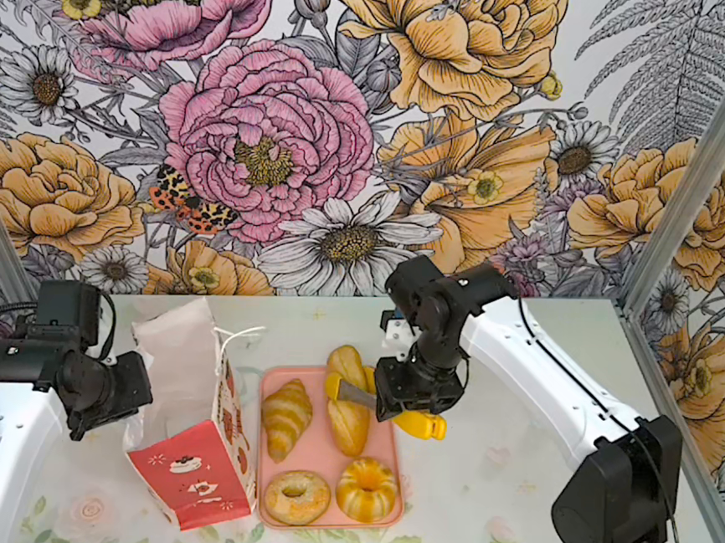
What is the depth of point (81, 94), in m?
0.95
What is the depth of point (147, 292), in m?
1.27
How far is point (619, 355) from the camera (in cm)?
117.9
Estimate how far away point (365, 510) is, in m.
0.93
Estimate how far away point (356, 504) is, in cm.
92.4
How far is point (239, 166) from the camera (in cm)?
104.9
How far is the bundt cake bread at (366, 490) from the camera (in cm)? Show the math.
Actual size ≈ 10.0 cm
Endpoints: (366, 456), (366, 525)
Size in pixels = 525 - 456 = 69 px
Focal length ≈ 640 px
Distance from the camera = focal length × actual size / size in pixels = 640 × 10.0 / 69 = 92.8 cm
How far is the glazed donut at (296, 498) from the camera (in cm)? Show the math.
Actual size ≈ 9.7 cm
Endpoints: (263, 498), (329, 498)
Size in pixels = 329 - 263 = 66 px
Distance from the camera = focal length × actual size / size in pixels = 640 × 9.7 / 66 = 94.1 cm
